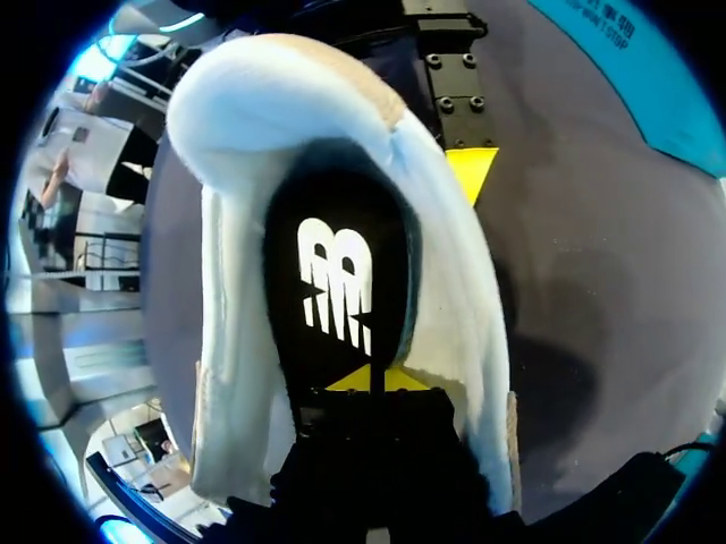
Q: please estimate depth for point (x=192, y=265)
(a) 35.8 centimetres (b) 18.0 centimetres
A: (b)
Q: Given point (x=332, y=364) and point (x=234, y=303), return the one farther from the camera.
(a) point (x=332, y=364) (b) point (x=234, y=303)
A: (a)
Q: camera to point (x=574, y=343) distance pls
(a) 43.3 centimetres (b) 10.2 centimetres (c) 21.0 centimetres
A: (b)
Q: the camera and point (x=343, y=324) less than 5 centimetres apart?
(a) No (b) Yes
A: (a)
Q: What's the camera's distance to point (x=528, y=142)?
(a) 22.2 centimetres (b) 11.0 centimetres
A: (b)
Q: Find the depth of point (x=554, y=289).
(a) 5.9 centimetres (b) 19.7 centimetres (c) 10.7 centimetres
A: (c)
